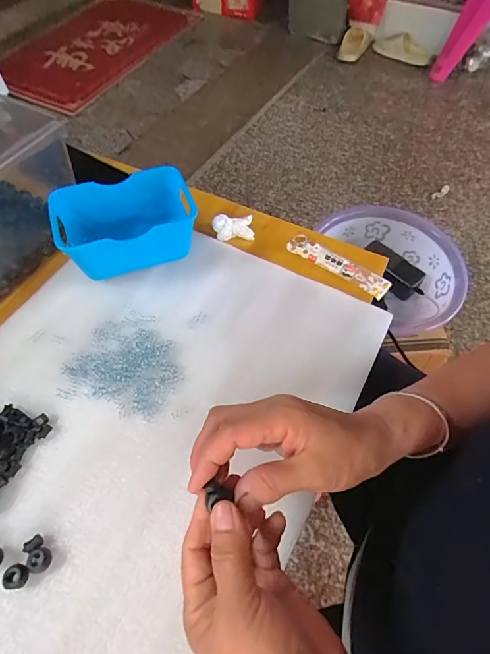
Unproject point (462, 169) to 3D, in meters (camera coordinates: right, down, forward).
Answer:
(0.731, -0.529, 1.330)

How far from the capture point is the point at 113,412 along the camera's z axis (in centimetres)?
38.3

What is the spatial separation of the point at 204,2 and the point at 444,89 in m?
1.32

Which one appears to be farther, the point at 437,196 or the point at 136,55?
the point at 136,55

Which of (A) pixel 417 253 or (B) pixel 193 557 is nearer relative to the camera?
(B) pixel 193 557

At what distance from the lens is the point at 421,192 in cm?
128.6

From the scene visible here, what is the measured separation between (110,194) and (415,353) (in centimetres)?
60.8

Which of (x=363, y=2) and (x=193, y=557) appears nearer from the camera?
(x=193, y=557)

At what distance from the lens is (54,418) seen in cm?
38.2

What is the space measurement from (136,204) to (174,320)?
161 mm

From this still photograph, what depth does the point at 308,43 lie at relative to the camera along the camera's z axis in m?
1.56

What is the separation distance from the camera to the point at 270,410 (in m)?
0.25

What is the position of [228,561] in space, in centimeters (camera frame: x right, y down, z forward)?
(-0.9, 12.9, 21.9)

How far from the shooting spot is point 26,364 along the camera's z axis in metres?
0.41

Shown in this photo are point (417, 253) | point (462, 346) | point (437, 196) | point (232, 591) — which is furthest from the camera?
point (437, 196)

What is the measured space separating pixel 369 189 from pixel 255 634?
1.30 metres

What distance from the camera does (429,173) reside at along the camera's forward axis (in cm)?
131.7

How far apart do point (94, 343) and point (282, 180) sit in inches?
41.34

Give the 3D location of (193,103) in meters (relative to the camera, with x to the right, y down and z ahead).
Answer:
(-0.190, -0.833, 1.475)

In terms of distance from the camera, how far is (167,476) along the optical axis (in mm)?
357

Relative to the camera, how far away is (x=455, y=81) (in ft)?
5.01

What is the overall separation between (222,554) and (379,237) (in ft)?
2.52

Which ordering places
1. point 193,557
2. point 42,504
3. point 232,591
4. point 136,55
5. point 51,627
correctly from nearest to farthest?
1. point 232,591
2. point 193,557
3. point 51,627
4. point 42,504
5. point 136,55
